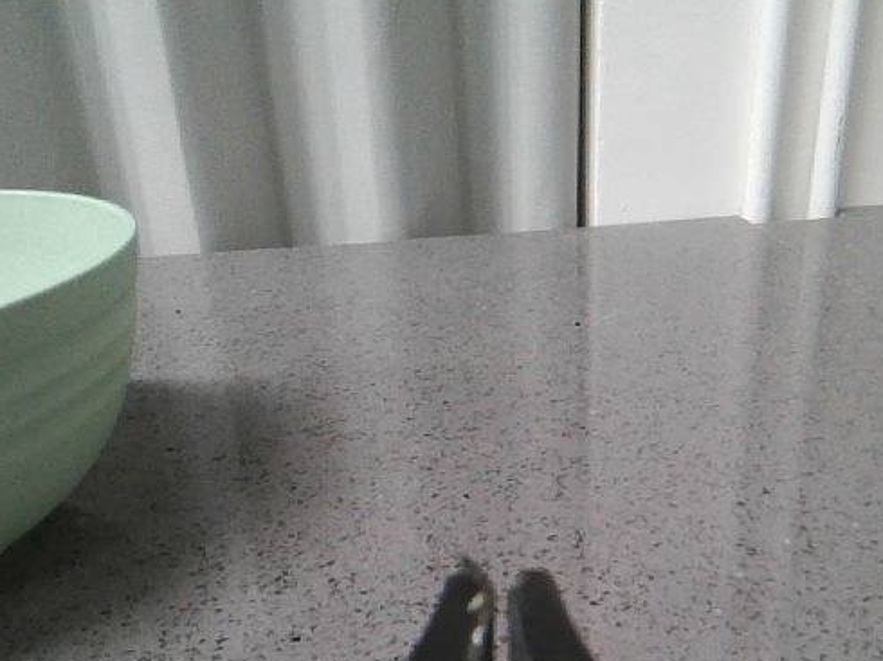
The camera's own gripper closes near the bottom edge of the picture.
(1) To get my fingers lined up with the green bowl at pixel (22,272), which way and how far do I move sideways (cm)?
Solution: Left: 17.8 cm
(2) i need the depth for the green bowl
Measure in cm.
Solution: 34.1 cm
